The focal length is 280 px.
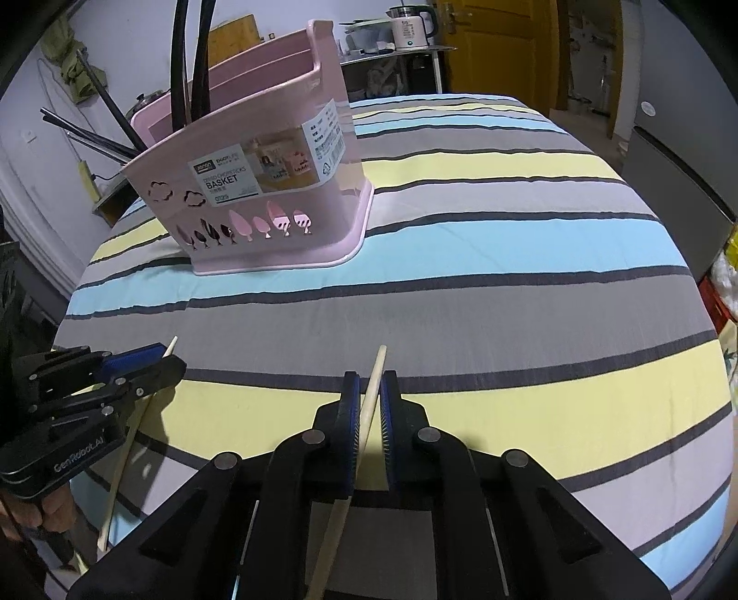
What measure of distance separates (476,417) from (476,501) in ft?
0.190

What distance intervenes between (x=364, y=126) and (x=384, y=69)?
1.312m

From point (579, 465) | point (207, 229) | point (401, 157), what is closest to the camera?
point (579, 465)

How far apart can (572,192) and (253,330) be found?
243mm

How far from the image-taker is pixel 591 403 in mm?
93

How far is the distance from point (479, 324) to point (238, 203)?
143 millimetres

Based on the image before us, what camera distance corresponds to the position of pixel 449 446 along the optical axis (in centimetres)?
7.2

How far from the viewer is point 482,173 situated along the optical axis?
191mm

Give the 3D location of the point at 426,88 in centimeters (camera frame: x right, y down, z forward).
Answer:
(31.7, -117.9, 114.3)

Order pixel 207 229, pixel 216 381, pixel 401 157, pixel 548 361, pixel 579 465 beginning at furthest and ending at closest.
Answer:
1. pixel 401 157
2. pixel 207 229
3. pixel 216 381
4. pixel 548 361
5. pixel 579 465

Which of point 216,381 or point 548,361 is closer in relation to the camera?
point 548,361

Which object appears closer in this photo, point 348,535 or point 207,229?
point 348,535

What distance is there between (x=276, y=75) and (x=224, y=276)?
0.140 metres

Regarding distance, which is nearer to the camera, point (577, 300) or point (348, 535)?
point (348, 535)

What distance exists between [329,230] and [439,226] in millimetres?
67

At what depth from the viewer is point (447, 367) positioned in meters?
0.120

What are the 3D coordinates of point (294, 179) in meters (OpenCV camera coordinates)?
(-0.035, -0.064, 0.125)

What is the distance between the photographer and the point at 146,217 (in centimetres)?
30.6

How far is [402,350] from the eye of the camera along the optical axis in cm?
12.9

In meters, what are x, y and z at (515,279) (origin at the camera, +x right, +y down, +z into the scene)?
(0.078, -0.016, 0.134)

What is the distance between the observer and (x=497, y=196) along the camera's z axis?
0.172m

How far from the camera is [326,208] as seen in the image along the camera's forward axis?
0.474ft

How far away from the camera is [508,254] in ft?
0.471
